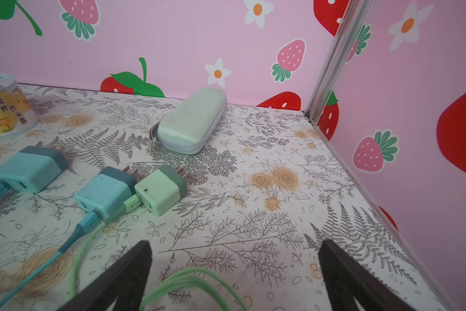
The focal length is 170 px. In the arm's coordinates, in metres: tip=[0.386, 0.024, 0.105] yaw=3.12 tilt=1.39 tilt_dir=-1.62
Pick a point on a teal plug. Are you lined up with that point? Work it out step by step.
Teal plug: pixel (105, 191)
Going straight down, the gripper lands at: (220, 295)
Gap right in the image: about -0.127 m
Gap up in the image: about 0.080 m
Image right, in the arm's axes = (cos(yaw), sin(yaw)) = (cos(3.12), sin(3.12)) = (-1.000, 0.022)
Image up, in the arm's axes = (-sin(yaw), cos(yaw)) = (-0.022, -1.000)
Move = gap right * image right + gap up * image up = -0.127 * (-1.000, 0.022) + 0.080 * (-0.022, -1.000) = (0.125, -0.083) m
Target = tip + move = (0.386, 0.024) + (0.125, -0.083) = (0.511, -0.059) m
Length of the move = sqrt(0.125^2 + (-0.083)^2) = 0.150 m
Lined up (within 0.02 m)? 0.150 >= 0.02, so no
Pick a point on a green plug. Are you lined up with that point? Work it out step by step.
Green plug: pixel (162, 190)
Going straight down, the gripper lands at: (220, 295)
Gap right in the image: about -0.071 m
Gap up in the image: about 0.087 m
Image right, in the arm's axes = (cos(yaw), sin(yaw)) = (cos(3.12), sin(3.12)) = (-1.000, 0.022)
Image up, in the arm's axes = (-sin(yaw), cos(yaw)) = (-0.022, -1.000)
Move = gap right * image right + gap up * image up = -0.071 * (-1.000, 0.022) + 0.087 * (-0.022, -1.000) = (0.069, -0.089) m
Target = tip + move = (0.386, 0.024) + (0.069, -0.089) = (0.455, -0.065) m
Length of the move = sqrt(0.069^2 + (-0.089)^2) = 0.113 m
Lined up (within 0.02 m)? 0.113 >= 0.02, so no
